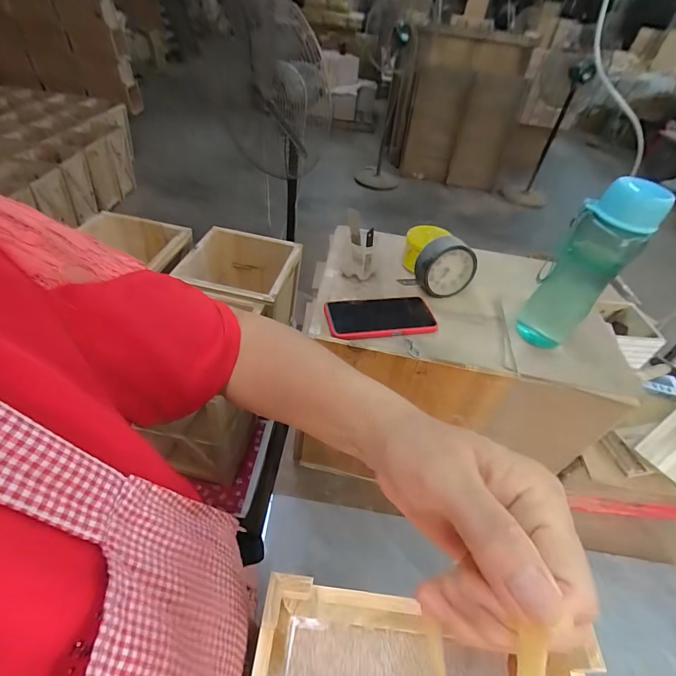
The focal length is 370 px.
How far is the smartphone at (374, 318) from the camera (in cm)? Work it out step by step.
Edge pixels: (326, 321), (433, 315)
Actual span across the view ≈ 16.5 cm
Apparent span = √((433 − 326)² + (321 − 315)²) = 107 px
Distance from the camera = focal length × actual span / apparent span = 370 × 16.5 / 107 = 57.1 cm
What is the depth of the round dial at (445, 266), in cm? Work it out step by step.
Edge pixels: (447, 235), (447, 297)
Actual span across the view ≈ 10.4 cm
Apparent span = 297 − 235 = 62 px
Distance from the camera = focal length × actual span / apparent span = 370 × 10.4 / 62 = 62.1 cm
